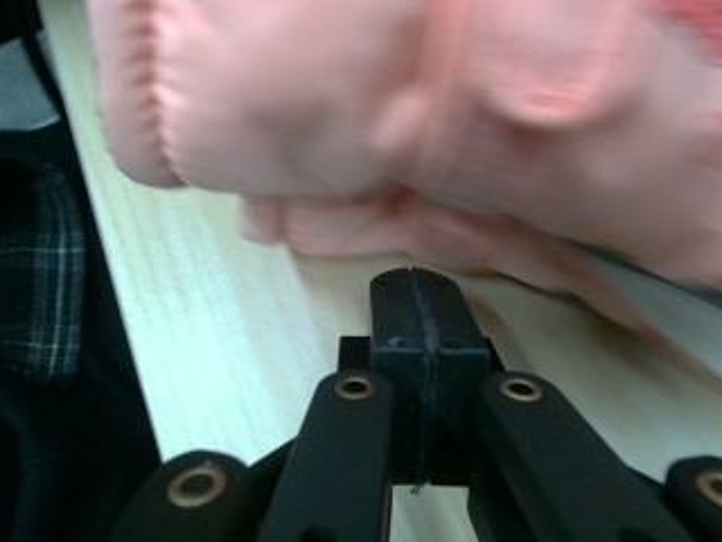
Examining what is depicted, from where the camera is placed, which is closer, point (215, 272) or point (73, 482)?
point (215, 272)

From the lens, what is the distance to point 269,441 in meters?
0.122

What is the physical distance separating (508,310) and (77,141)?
0.163 m

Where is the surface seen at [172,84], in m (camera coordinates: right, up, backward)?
(-0.033, 0.032, -0.085)

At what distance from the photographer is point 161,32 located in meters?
0.069

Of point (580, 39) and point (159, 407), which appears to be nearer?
point (580, 39)

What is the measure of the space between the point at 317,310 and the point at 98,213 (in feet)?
0.283

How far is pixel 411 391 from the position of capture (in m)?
0.075

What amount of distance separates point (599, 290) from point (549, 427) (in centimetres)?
7.0

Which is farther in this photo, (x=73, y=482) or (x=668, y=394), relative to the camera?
(x=73, y=482)

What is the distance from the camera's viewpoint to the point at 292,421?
0.123 metres

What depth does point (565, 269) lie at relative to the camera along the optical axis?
0.121m

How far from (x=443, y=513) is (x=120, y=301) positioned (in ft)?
0.359

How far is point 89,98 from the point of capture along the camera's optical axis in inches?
7.39

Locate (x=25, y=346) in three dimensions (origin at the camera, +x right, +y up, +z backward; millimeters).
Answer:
(-167, -38, -242)

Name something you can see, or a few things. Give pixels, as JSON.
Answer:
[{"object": "blurred glove cuff", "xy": [357, 102]}]

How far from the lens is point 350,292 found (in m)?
0.135

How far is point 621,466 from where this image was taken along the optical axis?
54 millimetres
